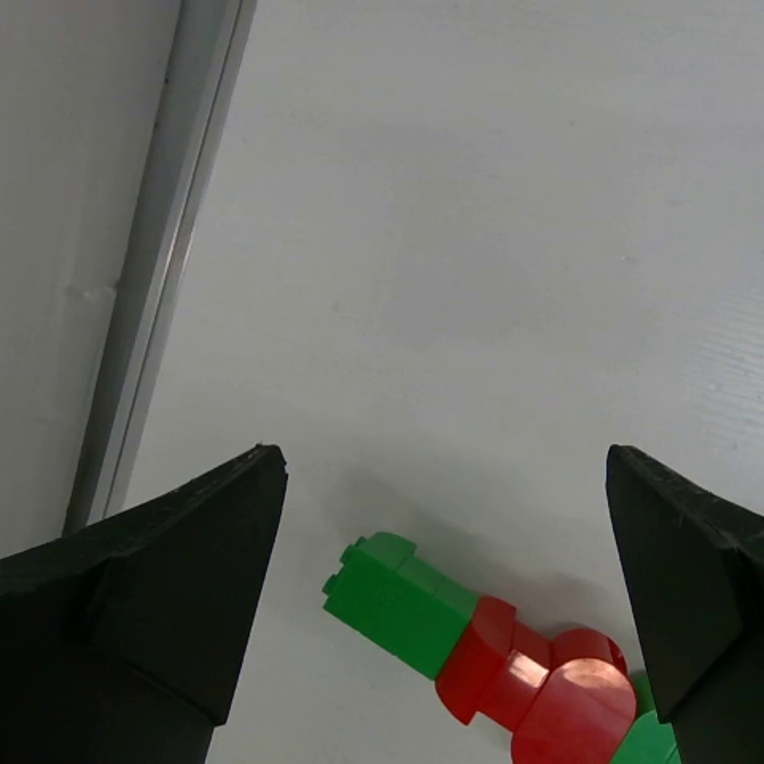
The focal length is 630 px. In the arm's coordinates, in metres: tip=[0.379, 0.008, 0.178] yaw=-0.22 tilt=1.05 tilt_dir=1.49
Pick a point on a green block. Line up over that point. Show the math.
Green block: at (642, 739)
Spot straight below the gripper: (532, 468)
Gap right in the picture ≈ 0.046 m
Gap up in the picture ≈ -0.112 m
Picture right, in the arm's axes = (cos(yaw), sin(yaw)) = (cos(-0.22), sin(-0.22)) = (0.976, -0.218)
Picture up, in the arm's axes = (-sin(yaw), cos(yaw)) = (0.218, 0.976)
Move = gap right × picture right + gap up × picture up = 0.046 × (0.976, -0.218) + (-0.112) × (0.218, 0.976) = (0.020, -0.119) m
Target = tip + move = (0.379, 0.008) + (0.020, -0.119) = (0.399, -0.111) m
Distance to move = √(0.020² + (-0.119)²) = 0.121 m
Lined up before the move (within 0.02 m)? 0.121 ≥ 0.02, so no
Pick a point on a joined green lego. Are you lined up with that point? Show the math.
Joined green lego: at (387, 592)
Spot straight below the gripper: (532, 468)
Gap right in the picture ≈ -0.058 m
Gap up in the picture ≈ -0.053 m
Picture right, in the arm's axes = (cos(yaw), sin(yaw)) = (cos(-0.22), sin(-0.22)) = (0.976, -0.218)
Picture up, in the arm's axes = (-sin(yaw), cos(yaw)) = (0.218, 0.976)
Move = gap right × picture right + gap up × picture up = -0.058 × (0.976, -0.218) + (-0.053) × (0.218, 0.976) = (-0.068, -0.039) m
Target = tip + move = (0.379, 0.008) + (-0.068, -0.039) = (0.311, -0.031) m
Distance to move = √((-0.068)² + (-0.039)²) = 0.078 m
Lined up (within 0.02 m)? 0.078 ≥ 0.02, so no
